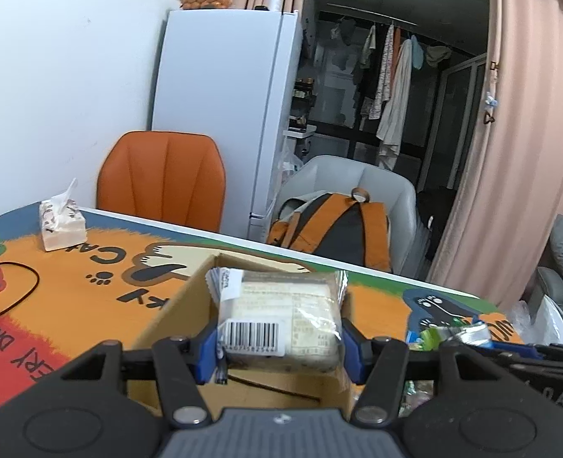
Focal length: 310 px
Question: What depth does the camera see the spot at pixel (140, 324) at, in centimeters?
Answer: 34.4 centimeters

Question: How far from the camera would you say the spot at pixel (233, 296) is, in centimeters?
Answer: 13.8 centimeters

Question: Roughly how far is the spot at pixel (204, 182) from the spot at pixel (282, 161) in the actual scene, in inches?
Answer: 23.9 inches

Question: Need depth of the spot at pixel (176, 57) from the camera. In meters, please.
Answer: 1.063 meters

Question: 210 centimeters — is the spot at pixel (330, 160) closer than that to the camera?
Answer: Yes

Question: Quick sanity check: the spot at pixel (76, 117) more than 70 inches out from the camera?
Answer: No

